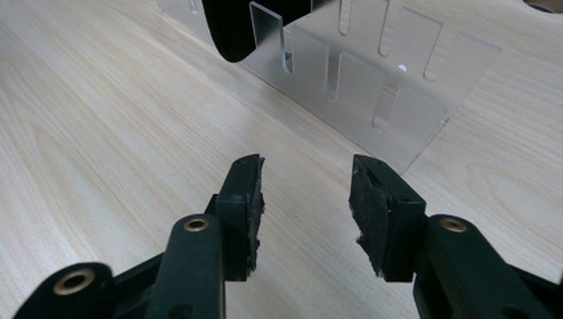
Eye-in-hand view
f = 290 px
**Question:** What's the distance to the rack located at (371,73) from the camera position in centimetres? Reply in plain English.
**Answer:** It's 15.9 cm away.

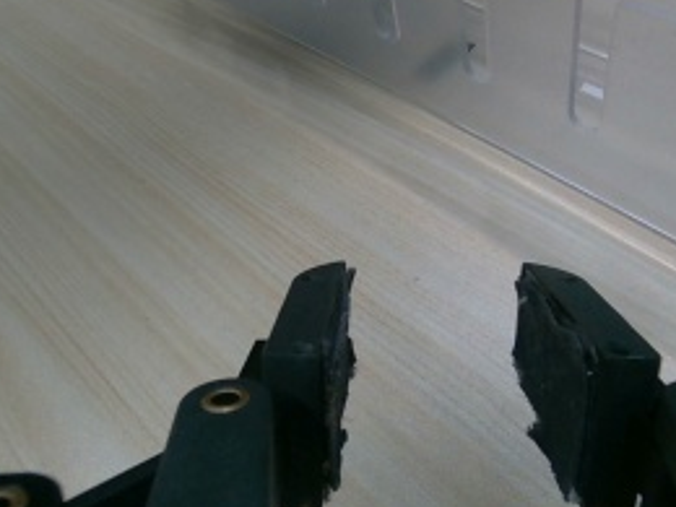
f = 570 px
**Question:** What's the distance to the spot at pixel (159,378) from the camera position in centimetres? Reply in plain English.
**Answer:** It's 17.0 cm away.

